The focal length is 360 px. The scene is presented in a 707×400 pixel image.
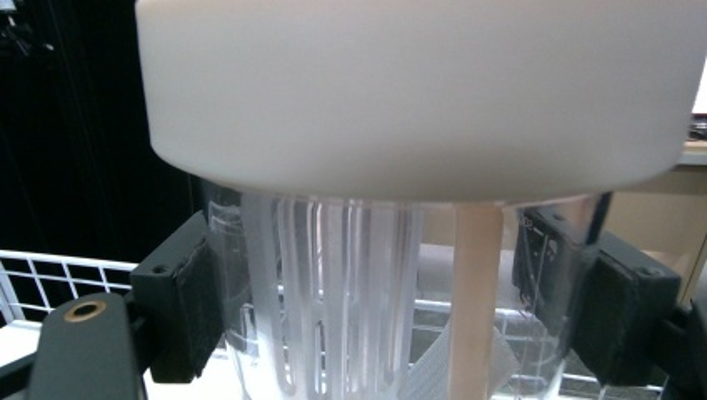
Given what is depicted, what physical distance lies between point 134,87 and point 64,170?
0.356 meters

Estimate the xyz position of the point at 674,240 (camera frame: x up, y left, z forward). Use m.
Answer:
(-0.161, -1.253, 1.401)

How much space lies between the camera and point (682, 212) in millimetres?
1369

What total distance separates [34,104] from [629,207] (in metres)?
2.039

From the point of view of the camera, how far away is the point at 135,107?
43.24 inches

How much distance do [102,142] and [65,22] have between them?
1.125 ft

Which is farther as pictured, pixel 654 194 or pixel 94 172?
pixel 654 194

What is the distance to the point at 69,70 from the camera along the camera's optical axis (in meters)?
1.034

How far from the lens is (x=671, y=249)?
1.413 meters

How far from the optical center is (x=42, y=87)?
1.066m

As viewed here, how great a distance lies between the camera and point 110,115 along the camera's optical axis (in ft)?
3.647

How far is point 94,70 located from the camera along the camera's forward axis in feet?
3.524

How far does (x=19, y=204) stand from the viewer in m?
1.020

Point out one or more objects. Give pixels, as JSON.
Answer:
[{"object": "wooden stick", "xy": [474, 300]}]

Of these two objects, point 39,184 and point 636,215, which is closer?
point 39,184

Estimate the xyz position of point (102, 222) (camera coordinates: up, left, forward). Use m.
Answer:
(-0.076, 0.833, 1.198)

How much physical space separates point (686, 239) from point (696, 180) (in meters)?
0.233
